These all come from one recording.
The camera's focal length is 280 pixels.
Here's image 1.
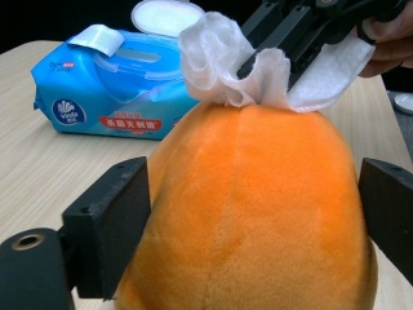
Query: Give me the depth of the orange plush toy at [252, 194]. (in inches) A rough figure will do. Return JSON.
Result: {"value_in": 3}
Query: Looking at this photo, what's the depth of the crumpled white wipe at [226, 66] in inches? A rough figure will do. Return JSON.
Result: {"value_in": 4}
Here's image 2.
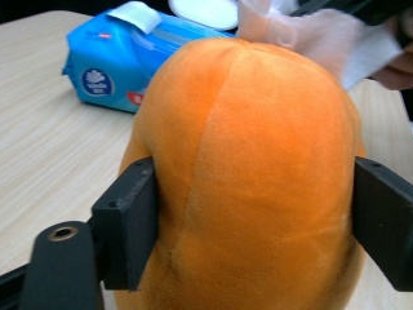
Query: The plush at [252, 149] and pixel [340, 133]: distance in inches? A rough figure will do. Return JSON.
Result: {"value_in": 1}
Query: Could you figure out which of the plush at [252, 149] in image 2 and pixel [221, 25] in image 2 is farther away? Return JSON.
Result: {"value": "pixel [221, 25] in image 2"}
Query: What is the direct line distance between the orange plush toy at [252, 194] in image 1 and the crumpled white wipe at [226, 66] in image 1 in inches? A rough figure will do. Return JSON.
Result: {"value_in": 2}
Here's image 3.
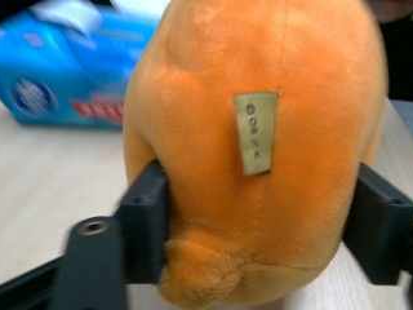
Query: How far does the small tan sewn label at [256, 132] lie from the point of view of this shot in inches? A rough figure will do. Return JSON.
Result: {"value_in": 3}
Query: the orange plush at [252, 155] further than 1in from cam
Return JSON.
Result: {"value": true}
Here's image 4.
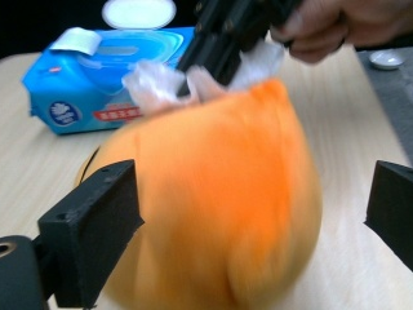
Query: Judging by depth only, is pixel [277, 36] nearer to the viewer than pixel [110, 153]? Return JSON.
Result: {"value": false}
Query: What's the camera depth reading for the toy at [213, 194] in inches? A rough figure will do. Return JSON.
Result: {"value_in": 4}
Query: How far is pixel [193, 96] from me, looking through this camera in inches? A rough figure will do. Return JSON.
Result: {"value_in": 6}
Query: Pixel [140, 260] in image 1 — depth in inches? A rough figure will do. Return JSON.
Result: {"value_in": 3}
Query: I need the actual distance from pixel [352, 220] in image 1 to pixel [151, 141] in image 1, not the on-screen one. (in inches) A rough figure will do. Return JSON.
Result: {"value_in": 9}
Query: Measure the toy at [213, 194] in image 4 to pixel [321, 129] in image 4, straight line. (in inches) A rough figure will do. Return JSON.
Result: {"value_in": 7}
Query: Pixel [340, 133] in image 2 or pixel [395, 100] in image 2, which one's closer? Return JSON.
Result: {"value": "pixel [340, 133] in image 2"}
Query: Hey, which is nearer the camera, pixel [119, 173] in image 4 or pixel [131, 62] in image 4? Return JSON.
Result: {"value": "pixel [119, 173] in image 4"}
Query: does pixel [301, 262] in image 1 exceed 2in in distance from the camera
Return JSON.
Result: {"value": true}
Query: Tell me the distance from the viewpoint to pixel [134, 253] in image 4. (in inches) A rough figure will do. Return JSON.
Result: {"value_in": 4}
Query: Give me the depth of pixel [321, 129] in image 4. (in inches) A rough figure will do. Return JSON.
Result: {"value_in": 10}
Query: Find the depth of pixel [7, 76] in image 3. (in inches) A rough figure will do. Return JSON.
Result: {"value_in": 9}
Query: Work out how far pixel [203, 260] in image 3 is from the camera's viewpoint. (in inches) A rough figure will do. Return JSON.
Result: {"value_in": 3}
